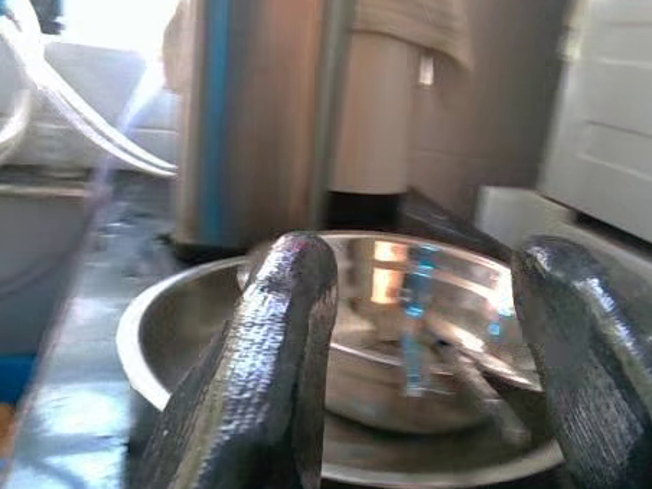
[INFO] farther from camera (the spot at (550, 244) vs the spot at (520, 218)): The spot at (520, 218).
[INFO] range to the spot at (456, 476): 17.4 centimetres.
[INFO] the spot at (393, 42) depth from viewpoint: 48.4 centimetres.
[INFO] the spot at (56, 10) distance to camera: 55.4 centimetres.
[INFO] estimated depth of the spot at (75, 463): 20.7 centimetres.
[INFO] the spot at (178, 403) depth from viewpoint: 6.3 centimetres.
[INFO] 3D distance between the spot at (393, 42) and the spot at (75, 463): 39.9 centimetres.
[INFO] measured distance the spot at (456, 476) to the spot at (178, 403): 13.5 centimetres.
